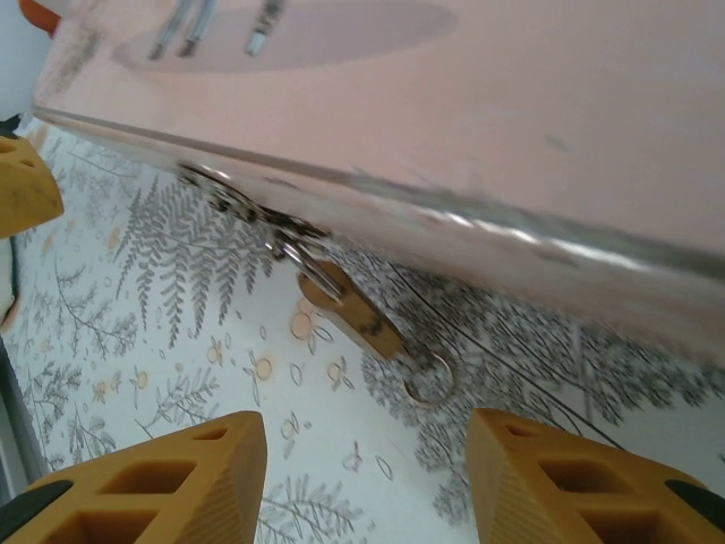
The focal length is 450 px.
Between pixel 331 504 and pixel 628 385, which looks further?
pixel 331 504

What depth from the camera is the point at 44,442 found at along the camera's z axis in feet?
0.887

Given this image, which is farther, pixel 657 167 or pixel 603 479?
pixel 603 479

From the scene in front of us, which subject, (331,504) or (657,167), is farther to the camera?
(331,504)

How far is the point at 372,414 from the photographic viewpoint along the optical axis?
0.141 metres

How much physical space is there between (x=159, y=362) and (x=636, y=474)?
0.210 meters

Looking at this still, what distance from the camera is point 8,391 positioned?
0.326 metres

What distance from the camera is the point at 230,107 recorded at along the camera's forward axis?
0.071 metres

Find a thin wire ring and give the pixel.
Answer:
(428, 380)

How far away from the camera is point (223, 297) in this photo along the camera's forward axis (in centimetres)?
20.2

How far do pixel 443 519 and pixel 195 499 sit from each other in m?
0.083

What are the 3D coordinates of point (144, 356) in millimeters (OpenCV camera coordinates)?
(-113, 44, 229)

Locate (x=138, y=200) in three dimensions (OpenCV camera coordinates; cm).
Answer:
(-14.1, -4.5, 27.8)

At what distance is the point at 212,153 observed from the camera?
0.231ft

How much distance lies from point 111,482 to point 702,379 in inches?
4.52

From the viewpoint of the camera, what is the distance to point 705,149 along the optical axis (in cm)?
3.2

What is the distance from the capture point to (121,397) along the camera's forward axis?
232mm
